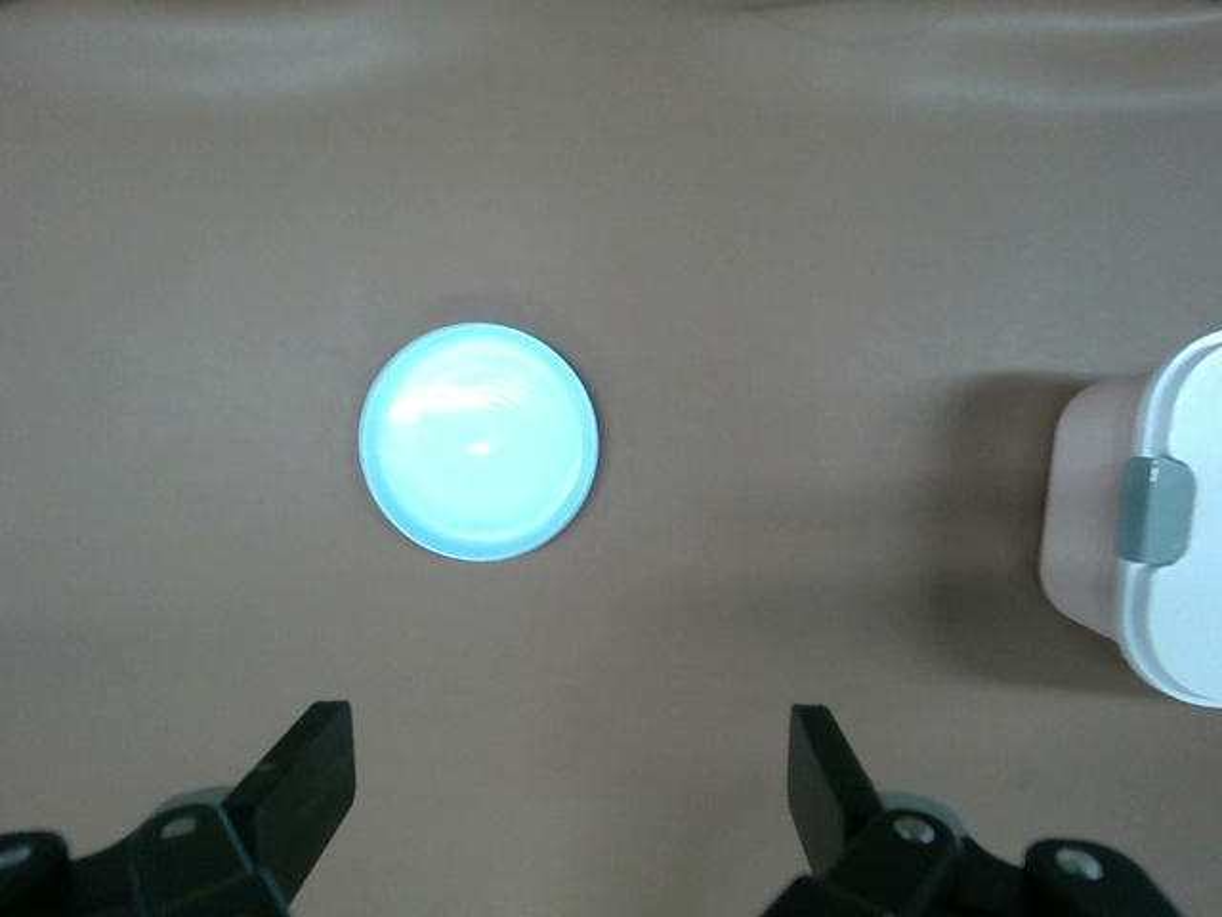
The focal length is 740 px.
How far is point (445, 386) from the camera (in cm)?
58.6
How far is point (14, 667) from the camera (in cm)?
60.1
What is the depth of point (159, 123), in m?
0.585
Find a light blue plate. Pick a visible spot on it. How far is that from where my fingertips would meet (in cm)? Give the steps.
Where the fingertips would meet: at (570, 746), depth ~ 16.4 cm
Light blue plate: at (478, 419), depth ~ 58.9 cm
Forward = object depth - fingertip depth = 58.9 - 16.4 = 42.5 cm
Right of the fingertips ~ -10.0 cm
Down from the fingertips ~ -10.0 cm
Total distance = sqrt(forward**2 + right**2 + down**2) = sqrt(42.5**2 + (-10.0)**2 + (-10.0)**2) = 44.8 cm
